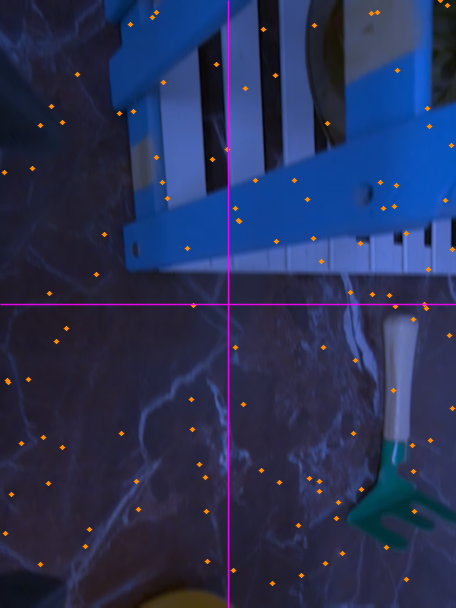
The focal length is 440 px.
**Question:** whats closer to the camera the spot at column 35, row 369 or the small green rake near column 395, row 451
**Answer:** the spot at column 35, row 369

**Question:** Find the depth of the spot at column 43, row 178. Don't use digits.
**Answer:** twenty centimetres

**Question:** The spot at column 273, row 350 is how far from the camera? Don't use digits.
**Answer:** twenty-six centimetres

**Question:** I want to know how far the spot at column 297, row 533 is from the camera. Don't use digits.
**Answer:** twenty-six centimetres

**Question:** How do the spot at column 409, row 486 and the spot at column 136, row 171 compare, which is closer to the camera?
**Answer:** the spot at column 136, row 171

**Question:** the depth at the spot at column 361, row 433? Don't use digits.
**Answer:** twenty-nine centimetres

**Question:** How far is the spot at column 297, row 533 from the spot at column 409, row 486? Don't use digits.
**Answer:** ten centimetres

